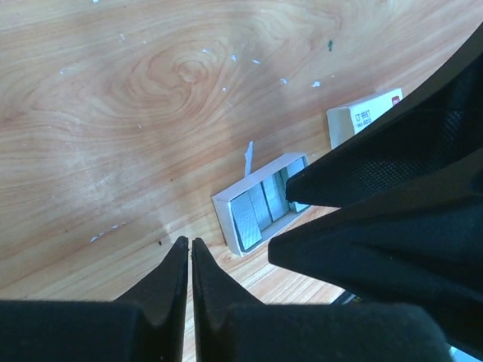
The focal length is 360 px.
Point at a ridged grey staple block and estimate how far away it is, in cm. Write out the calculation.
Location: (241, 204)
Edges: (238, 197), (252, 245)
Span in the image = √((252 - 238)² + (245 - 197)²) = 50 px
True span ≈ 2.5 cm
Distance from the camera = focal length × true span / span in the image = 360 × 2.5 / 50 = 18.0 cm
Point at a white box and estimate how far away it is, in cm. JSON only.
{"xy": [349, 118], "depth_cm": 19.8}
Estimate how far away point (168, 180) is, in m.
0.159
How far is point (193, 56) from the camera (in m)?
0.158
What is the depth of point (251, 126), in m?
0.180
